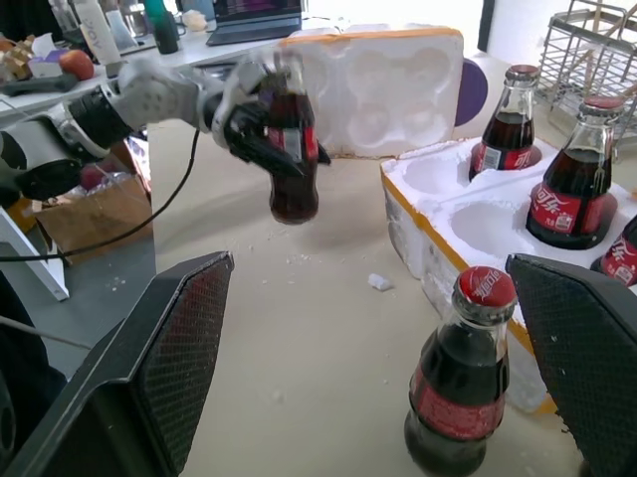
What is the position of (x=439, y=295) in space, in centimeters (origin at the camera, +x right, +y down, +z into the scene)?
(11.1, 5.2, 34.8)

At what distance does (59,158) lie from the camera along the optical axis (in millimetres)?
404

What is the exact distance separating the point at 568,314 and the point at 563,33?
0.74m

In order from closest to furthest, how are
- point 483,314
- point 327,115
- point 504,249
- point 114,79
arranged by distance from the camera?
point 483,314 → point 504,249 → point 114,79 → point 327,115

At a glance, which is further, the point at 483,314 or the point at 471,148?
the point at 471,148

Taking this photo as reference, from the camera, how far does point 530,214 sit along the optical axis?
340 millimetres

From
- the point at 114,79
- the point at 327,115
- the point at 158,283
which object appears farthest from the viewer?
the point at 327,115

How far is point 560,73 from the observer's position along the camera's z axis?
60.1cm

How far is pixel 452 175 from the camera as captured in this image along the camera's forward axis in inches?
16.15

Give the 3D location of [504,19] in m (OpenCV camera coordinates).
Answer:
(0.472, -0.543, 0.966)

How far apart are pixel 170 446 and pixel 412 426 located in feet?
0.78

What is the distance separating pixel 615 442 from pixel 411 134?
55.5cm

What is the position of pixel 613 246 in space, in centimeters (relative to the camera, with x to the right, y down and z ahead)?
(21.5, 0.7, 28.0)

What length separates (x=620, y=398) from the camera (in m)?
0.06

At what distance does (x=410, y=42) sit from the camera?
1.638ft

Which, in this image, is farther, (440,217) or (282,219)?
(282,219)

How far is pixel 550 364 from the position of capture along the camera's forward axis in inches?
3.26

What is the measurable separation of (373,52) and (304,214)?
0.24 m

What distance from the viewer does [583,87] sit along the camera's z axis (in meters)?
0.59

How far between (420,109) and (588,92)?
26.1cm

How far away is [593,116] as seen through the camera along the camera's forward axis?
28.1 cm

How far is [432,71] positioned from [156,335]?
55.0cm
